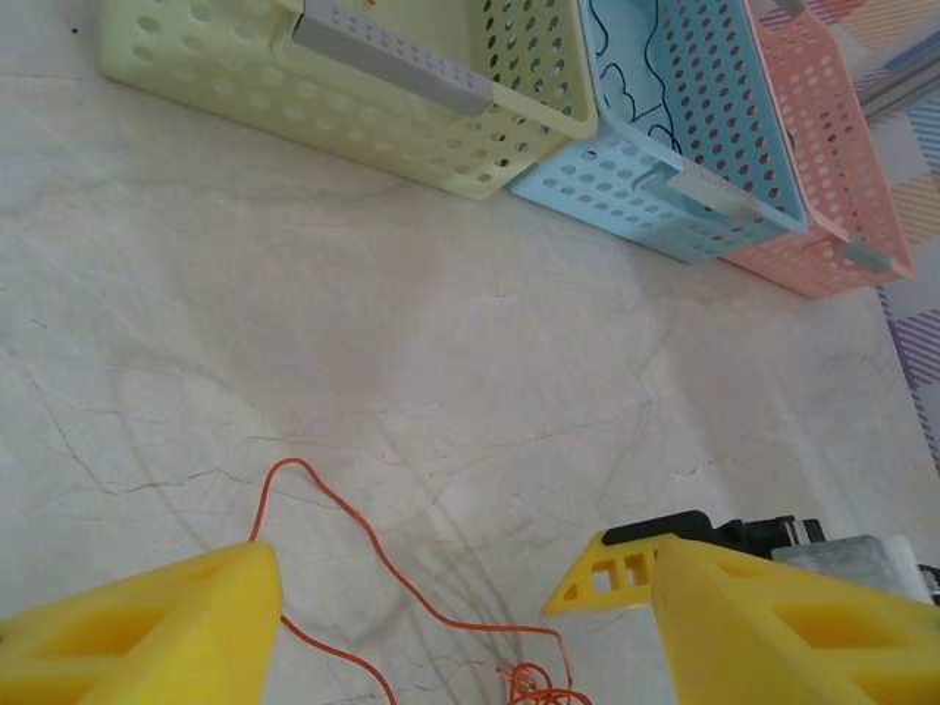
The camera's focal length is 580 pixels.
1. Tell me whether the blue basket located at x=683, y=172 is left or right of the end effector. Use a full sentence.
From the hand's current position, the blue basket located at x=683, y=172 is to the right.
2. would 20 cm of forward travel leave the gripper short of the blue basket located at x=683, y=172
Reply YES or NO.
YES
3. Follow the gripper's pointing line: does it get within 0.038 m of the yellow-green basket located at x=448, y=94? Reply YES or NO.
NO
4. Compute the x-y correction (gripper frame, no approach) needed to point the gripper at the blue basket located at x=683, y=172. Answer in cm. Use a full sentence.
The alignment correction needed for the blue basket located at x=683, y=172 in the gripper's own frame is 12.0 cm to the right and 2.5 cm up.
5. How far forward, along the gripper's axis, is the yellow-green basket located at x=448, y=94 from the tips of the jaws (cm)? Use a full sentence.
Projected onto the approach axis, the distance from the fingertips to the yellow-green basket located at x=448, y=94 comes to 18.1 cm.
